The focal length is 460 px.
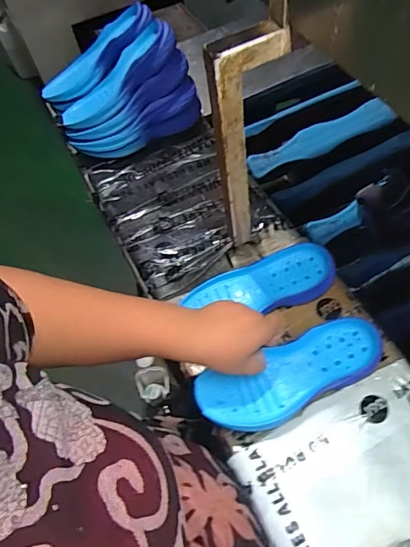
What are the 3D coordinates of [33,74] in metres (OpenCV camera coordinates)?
(-0.723, -0.844, 1.979)

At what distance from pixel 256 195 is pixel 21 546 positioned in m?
0.578

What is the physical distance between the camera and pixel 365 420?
52.7 cm

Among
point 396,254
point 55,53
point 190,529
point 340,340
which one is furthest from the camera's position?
point 55,53

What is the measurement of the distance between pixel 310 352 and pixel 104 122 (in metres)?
0.479

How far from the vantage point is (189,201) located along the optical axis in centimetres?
72.7

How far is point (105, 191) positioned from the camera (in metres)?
0.750

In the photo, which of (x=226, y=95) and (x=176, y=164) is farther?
(x=176, y=164)

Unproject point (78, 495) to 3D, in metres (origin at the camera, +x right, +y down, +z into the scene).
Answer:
(-0.063, 0.111, 0.245)

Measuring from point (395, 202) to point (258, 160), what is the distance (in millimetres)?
264

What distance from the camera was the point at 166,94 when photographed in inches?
28.99

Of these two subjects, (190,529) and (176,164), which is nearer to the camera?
(190,529)

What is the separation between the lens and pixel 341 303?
61.2cm

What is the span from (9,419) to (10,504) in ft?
0.136

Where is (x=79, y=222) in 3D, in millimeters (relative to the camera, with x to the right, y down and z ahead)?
(-448, -185, 1688)

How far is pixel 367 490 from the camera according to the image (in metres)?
0.494

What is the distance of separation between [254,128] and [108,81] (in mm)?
287

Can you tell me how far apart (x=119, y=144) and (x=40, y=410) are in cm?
58.1

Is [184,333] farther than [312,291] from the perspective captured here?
No

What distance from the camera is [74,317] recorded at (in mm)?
460

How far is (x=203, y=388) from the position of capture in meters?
0.530

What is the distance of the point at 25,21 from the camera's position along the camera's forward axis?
1.507 m

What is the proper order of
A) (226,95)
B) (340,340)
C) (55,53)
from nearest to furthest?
(226,95)
(340,340)
(55,53)
